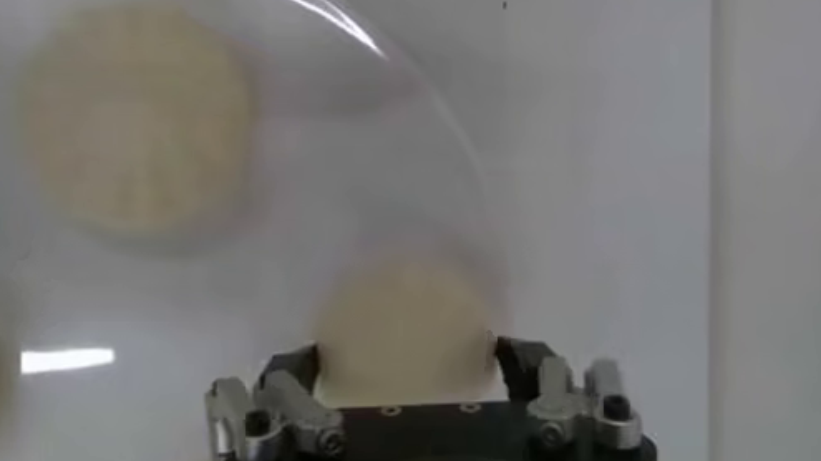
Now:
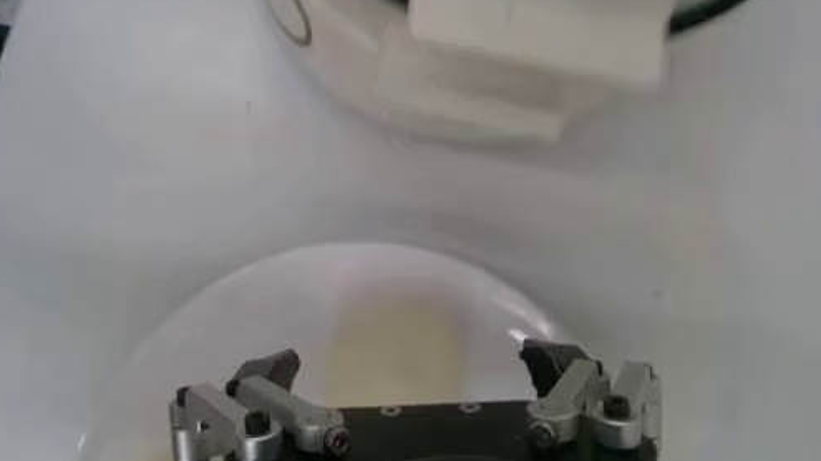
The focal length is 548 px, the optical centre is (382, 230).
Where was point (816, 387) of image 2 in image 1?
[680, 104]
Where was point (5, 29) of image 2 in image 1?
out of view
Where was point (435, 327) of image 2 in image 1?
[231, 57]
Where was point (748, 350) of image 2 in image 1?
[616, 69]
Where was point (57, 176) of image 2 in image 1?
out of view
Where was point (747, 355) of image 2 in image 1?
[615, 74]
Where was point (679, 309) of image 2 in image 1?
[543, 23]
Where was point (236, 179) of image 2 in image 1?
out of view
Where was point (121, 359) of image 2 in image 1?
out of view
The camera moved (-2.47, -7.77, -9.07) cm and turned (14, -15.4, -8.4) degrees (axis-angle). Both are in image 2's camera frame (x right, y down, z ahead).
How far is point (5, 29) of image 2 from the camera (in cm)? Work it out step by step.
In image 1: out of view, so can't triangulate
Estimated depth ≈ 80.9 cm
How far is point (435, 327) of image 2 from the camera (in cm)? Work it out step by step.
In image 1: (231, 57)
Lens distortion: small
Without the rotation = (231, 57) rotated by (-14, 15.4, 8.4) degrees = (401, 192)
Parallax in y = 192 - 327 = -135 px
Pixels from centre = 192 - 230 = -38 px
Depth = (focal length · move down - pixels from centre · move ahead) / parallax = (548 · (-7.77) - (-38) · (-9.07)) / (-135) = (-4257.96 - 344.66) / (-135) = -4602.62 / (-135) = 34.1 cm
